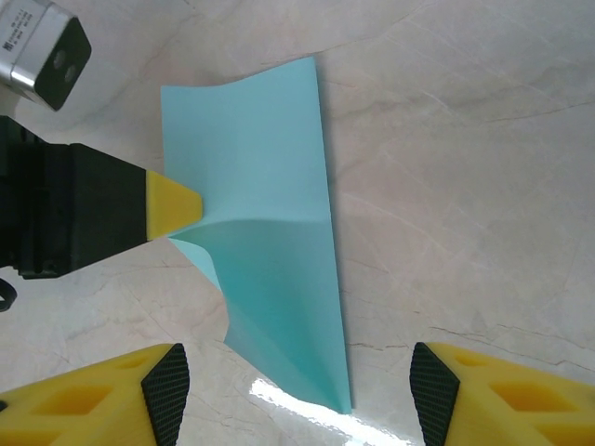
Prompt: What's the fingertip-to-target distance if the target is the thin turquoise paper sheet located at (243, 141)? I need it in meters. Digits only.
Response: 0.166

